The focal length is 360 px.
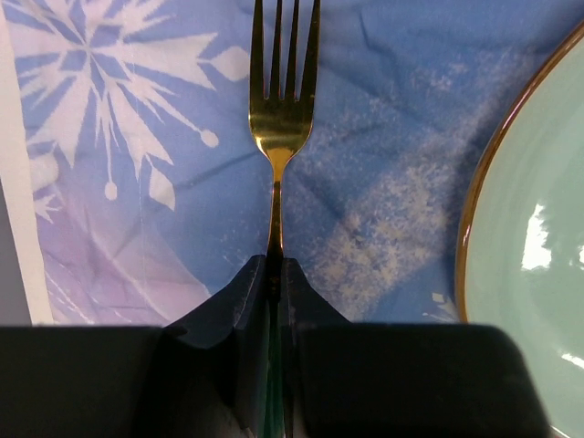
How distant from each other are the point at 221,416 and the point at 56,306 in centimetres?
15.7

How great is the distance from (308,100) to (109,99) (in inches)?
3.22

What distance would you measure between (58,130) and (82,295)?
3.18 inches

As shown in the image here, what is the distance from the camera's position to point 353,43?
0.12 meters

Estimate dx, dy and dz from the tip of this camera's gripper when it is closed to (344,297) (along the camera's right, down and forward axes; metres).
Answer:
(0.030, 0.015, 0.008)

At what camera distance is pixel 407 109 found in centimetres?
12.7

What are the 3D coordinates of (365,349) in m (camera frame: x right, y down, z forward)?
(0.007, 0.011, 0.032)

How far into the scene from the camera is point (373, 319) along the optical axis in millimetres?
159

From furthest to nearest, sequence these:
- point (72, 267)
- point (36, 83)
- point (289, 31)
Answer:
point (72, 267) → point (36, 83) → point (289, 31)

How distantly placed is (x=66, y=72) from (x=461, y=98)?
0.499 feet

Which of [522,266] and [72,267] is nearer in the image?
[522,266]

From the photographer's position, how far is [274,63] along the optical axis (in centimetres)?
12.3

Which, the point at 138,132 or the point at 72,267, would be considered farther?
the point at 72,267

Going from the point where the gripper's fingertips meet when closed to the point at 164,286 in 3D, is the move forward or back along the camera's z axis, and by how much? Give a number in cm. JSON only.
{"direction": "forward", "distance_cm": 2.0}

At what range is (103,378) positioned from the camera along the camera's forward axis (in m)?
0.03

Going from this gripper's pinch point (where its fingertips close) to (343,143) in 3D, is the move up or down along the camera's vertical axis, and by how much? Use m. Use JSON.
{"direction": "up", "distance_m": 0.047}

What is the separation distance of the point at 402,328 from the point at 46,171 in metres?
0.18

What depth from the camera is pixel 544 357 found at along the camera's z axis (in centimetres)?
15.3

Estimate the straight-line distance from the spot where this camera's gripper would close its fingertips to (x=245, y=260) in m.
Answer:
0.02

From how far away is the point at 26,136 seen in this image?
15.5cm

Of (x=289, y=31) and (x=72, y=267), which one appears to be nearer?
(x=289, y=31)

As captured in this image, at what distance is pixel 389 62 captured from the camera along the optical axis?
0.403 ft

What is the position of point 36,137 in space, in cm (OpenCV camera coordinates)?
(-11.0, -3.8, 15.4)

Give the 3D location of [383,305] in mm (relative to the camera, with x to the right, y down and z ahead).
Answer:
(42, 35, 156)

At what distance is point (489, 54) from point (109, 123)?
145 mm

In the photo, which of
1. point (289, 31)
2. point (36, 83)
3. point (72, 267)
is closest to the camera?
point (289, 31)

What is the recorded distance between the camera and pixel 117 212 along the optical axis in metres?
0.16
